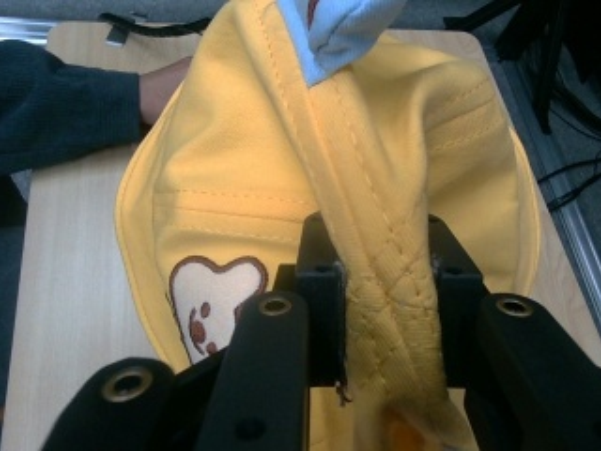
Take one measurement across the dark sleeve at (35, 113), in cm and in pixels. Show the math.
Actual size ≈ 11.4 cm
Edge pixels: (35, 46), (35, 166)
Size in the image = 166 - 46 = 120 px
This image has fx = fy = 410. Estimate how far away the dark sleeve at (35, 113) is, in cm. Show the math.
Distance = focal length · actual size / size in the image = 410 · 11.4 / 120 = 39.0 cm
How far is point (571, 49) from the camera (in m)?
1.58
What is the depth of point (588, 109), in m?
1.51
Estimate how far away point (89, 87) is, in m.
0.40
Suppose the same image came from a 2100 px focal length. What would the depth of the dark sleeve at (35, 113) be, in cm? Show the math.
Distance = focal length · actual size / size in the image = 2100 · 11.4 / 120 = 199.5 cm
